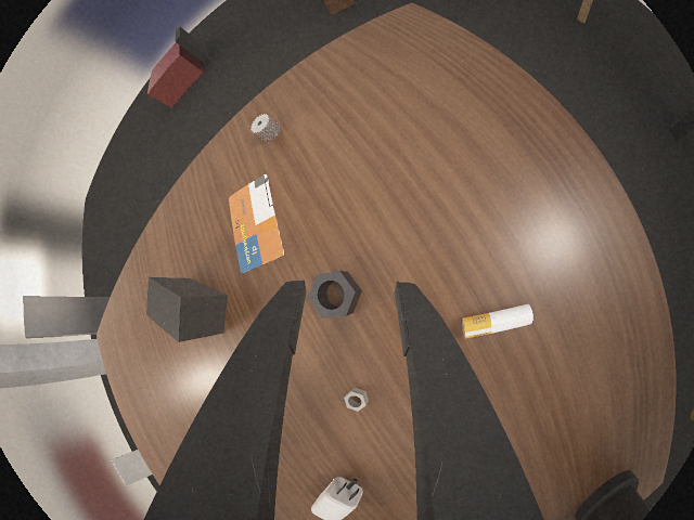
Find the distance between the battery @ (497,321) and the camera.
Answer:
5.3 inches.
Judging from the image, how far is the nut @ (322,294) from the block @ (185,308)?
Answer:
4.8 inches.
Find the depth of the plug @ (337,499).
Answer:
5.6 inches.
Is the block @ (185,308) nearer to the point the photo was taken from than the gear @ (266,128)?
Answer:
Yes.
Depth order question: does point (326,329) come after point (125,280) going away from the camera?
Answer:
No.
Where along the depth axis is the nut @ (322,294), counting from the camera?
Answer:
7.2 inches.
